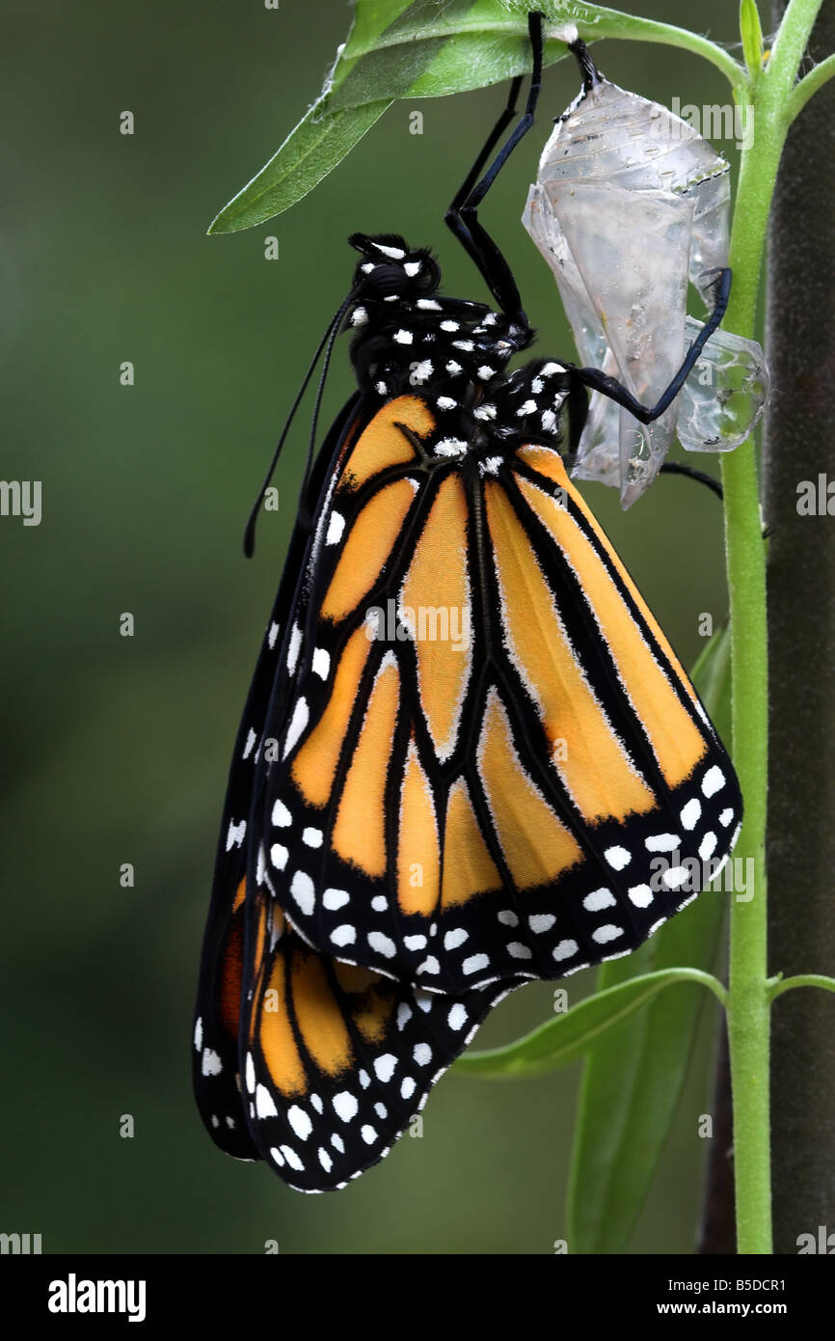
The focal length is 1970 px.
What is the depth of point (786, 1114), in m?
0.121
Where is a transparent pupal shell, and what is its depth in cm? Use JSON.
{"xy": [628, 258], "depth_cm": 11.5}
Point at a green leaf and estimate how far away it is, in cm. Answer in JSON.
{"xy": [642, 1048], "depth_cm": 13.8}
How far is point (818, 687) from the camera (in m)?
0.117
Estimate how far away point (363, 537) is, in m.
0.132
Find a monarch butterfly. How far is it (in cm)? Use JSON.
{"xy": [435, 732], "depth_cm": 13.3}
